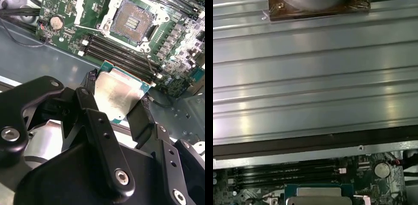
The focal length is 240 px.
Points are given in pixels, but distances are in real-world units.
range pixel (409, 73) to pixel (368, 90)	2.7 inches
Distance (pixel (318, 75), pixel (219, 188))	8.6 inches
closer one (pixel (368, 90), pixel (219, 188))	pixel (219, 188)
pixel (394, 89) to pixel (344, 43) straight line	4.1 inches
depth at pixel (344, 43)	15.1 inches
